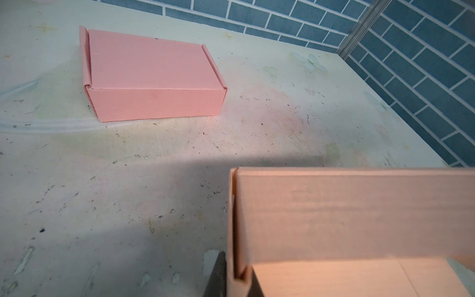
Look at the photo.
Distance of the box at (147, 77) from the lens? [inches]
7.4 inches
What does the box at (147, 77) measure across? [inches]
4.3 inches
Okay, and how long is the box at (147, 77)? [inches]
6.1 inches
